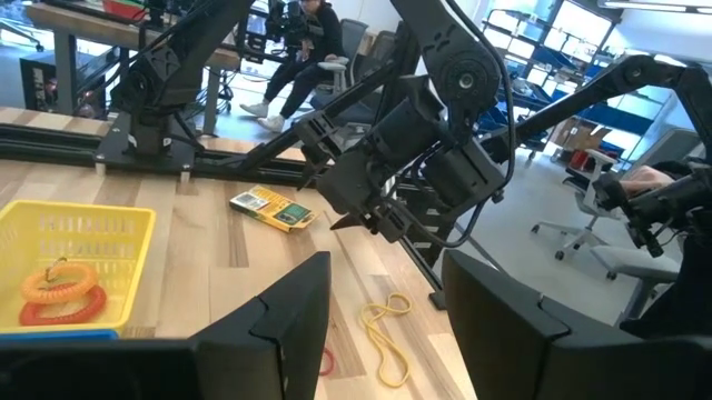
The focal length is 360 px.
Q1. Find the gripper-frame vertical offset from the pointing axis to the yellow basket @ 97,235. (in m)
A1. Down 0.091 meters.

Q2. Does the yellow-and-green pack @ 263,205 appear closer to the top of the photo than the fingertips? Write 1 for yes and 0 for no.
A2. 1.

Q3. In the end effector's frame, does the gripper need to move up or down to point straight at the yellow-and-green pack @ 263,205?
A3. Down.

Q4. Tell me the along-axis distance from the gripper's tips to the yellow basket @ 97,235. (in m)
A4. 0.217 meters.

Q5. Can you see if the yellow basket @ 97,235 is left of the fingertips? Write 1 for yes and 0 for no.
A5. 1

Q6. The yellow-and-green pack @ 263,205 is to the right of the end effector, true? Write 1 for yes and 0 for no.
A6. 0

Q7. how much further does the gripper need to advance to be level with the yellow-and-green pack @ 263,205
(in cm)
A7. 38.9 centimeters.

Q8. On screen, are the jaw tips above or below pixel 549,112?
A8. Below.

